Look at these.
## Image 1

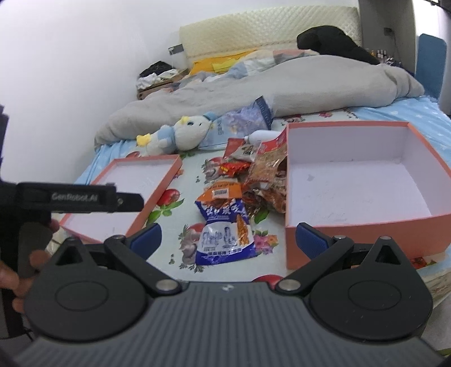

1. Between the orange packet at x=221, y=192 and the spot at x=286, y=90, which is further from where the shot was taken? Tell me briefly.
That would be the spot at x=286, y=90.
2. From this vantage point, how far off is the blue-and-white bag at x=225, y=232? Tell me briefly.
The camera is 38.0 cm from the blue-and-white bag at x=225, y=232.
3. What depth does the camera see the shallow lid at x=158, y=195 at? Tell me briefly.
The depth is 52.6 cm.
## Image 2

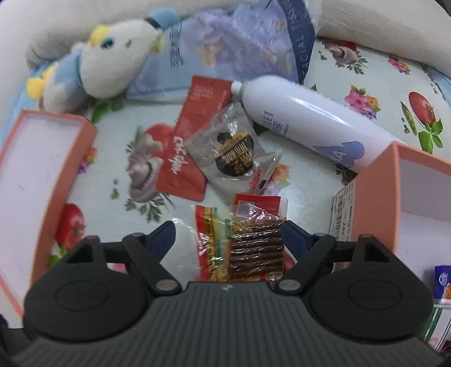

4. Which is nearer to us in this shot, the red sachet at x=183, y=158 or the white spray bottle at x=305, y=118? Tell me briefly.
The white spray bottle sits closer.
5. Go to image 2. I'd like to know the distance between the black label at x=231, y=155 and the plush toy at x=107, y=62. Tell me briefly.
The distance is about 20.3 cm.
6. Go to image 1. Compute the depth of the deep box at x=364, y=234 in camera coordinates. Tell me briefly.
20.2 cm.
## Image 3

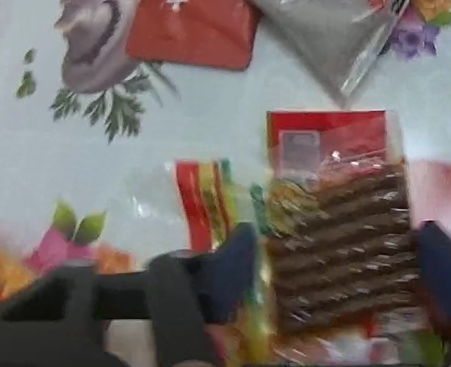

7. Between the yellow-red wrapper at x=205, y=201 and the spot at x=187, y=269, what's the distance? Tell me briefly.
Estimated: 7.8 cm.
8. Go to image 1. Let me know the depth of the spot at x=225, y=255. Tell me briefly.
About 35.8 cm from the camera.
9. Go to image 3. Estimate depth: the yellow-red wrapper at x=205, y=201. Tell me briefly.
Close to 18.2 cm.
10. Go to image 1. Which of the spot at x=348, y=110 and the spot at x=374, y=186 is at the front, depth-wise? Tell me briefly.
The spot at x=374, y=186 sits closer.
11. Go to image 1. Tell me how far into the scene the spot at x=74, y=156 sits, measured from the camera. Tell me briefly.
Close to 112.7 cm.
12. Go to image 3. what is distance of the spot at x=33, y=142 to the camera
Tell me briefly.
Approximately 20.8 cm.
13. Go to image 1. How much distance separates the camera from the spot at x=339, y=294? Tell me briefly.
Depth: 4.7 cm.
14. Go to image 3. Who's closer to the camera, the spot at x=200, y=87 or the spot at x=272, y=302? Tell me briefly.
The spot at x=272, y=302.
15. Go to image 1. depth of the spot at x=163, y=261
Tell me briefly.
Roughly 37.6 cm from the viewpoint.
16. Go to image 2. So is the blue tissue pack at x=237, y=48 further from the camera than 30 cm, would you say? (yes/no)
No.
